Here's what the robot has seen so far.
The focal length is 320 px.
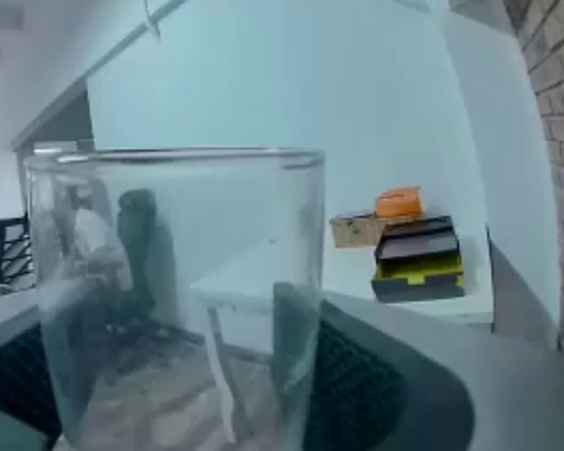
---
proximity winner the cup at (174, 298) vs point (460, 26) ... cup at (174, 298)
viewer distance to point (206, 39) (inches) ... 55.6
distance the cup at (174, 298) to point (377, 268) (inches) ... 32.3
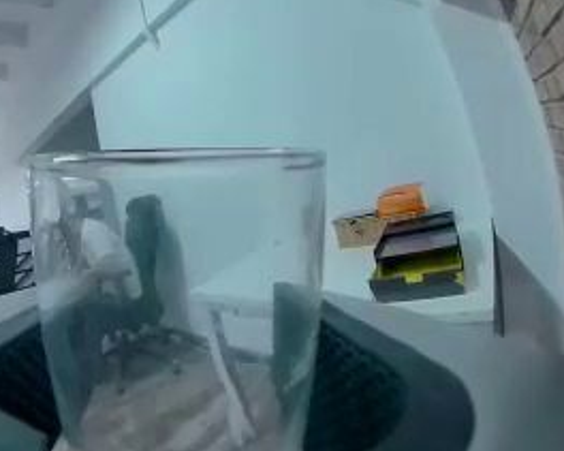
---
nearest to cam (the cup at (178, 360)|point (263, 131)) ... cup at (178, 360)
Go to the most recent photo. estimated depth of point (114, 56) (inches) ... 69.5
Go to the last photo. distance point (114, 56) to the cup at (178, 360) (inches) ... 91.1
